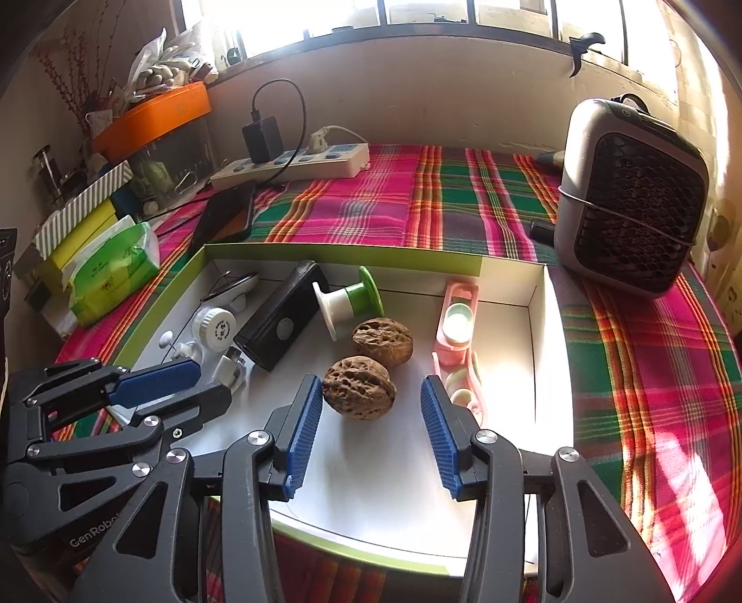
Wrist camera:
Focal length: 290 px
What does the walnut at 359,388 measure across (mm)? The real-world width of the walnut at 359,388 is close to 31 millimetres.
